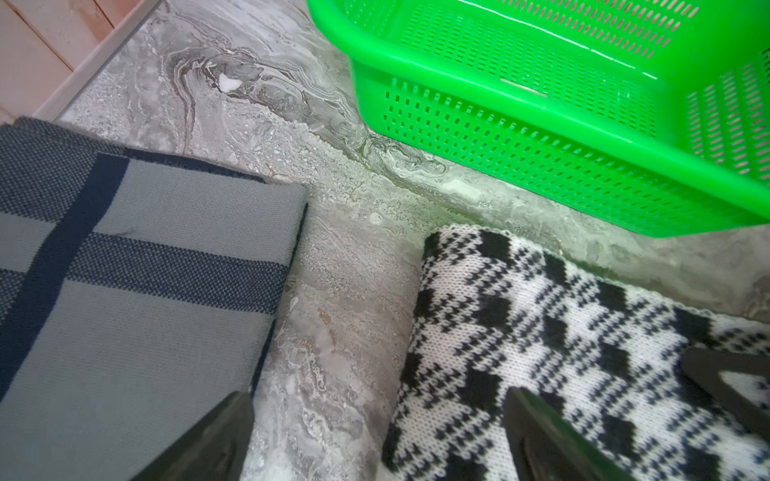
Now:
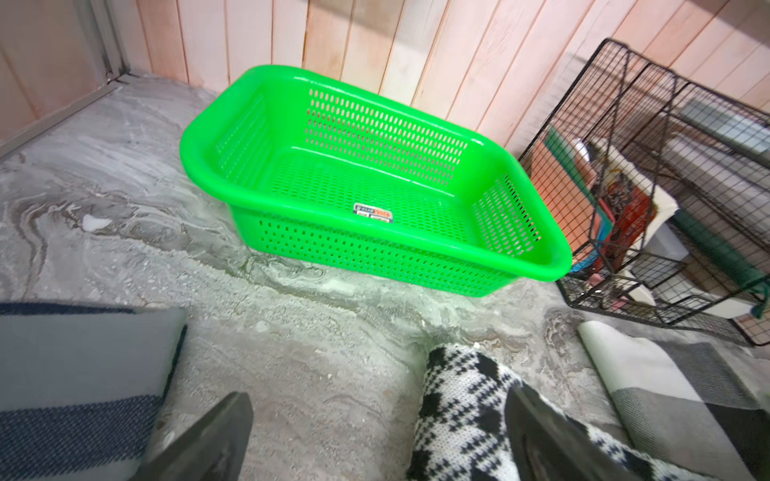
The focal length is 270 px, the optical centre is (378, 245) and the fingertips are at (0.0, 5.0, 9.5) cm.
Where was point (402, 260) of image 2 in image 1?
[552, 164]
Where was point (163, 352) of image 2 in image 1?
[288, 225]
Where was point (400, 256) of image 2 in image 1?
[552, 158]
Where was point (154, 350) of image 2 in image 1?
[281, 221]
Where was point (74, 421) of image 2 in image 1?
[226, 269]
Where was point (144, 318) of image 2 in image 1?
[273, 189]
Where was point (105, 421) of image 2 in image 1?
[247, 276]
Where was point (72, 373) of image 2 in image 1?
[221, 228]
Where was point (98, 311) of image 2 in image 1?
[236, 175]
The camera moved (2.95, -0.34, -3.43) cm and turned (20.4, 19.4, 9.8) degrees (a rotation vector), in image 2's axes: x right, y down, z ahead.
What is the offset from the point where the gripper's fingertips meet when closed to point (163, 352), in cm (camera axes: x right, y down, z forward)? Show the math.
In image 1: (288, 225)
Lens distortion: small
Without the rotation = (288, 225) rotated by (-20.4, -19.4, -9.8) degrees = (165, 360)
Shift in y = 360 - 352 = 8 px, too small to triangulate
Depth ~ 17.7 cm
Right of the camera ~ -14.1 cm
Down from the camera ~ 6.5 cm
Offset = (right, down, depth) - fingertips = (-14.1, 6.5, 17.7) - (0.0, 5.0, 9.5) = (-14.1, 1.5, 8.2) cm
Between the fingers? no
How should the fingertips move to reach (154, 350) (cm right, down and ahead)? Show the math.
In image 1: (281, 221)
Lens distortion: small
Without the rotation = (281, 221) rotated by (-20.4, -19.4, -9.8) degrees = (155, 357)
Shift in y = 357 - 350 = 7 px, too small to triangulate
Depth ~ 17.6 cm
Right of the camera ~ -14.7 cm
Down from the camera ~ 6.4 cm
Offset = (right, down, depth) - fingertips = (-14.7, 6.4, 17.6) - (0.0, 5.0, 9.5) = (-14.7, 1.4, 8.1) cm
Between the fingers? no
